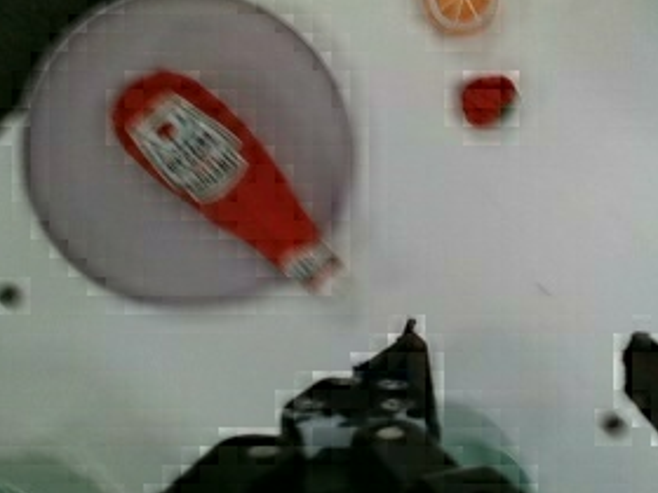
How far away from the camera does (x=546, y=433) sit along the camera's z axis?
556 millimetres

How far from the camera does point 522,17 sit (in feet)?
1.85

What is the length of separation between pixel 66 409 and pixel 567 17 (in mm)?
499

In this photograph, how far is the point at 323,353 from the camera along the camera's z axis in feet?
1.87

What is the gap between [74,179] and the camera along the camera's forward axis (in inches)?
22.41

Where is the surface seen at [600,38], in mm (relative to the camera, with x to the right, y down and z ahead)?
(215, -165, 559)

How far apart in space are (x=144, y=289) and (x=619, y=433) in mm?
385

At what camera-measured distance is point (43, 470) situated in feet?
1.93

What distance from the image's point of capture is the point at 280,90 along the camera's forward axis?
573 mm

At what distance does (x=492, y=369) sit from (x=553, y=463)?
0.280 feet

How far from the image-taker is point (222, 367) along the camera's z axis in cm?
57.9

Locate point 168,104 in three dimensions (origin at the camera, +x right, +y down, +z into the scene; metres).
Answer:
(-0.119, -0.106, 0.552)

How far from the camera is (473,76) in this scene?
56.7 centimetres

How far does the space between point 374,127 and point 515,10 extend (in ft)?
0.48

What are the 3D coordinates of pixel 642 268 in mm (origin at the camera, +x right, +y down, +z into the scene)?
(247, 18, 556)

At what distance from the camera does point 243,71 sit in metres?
0.57

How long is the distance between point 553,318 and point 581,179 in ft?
0.37

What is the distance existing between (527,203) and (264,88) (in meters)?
0.23
